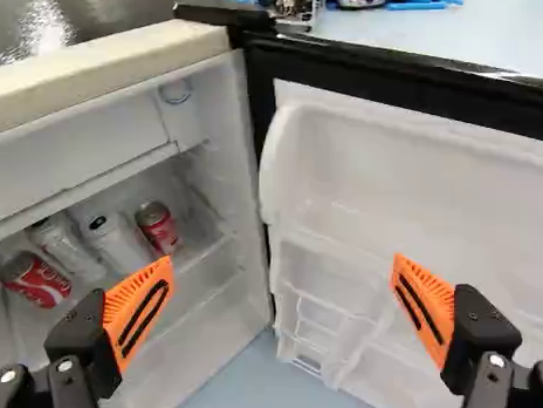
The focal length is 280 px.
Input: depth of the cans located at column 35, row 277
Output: 0.430m
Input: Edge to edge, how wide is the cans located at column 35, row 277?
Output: 0.061m
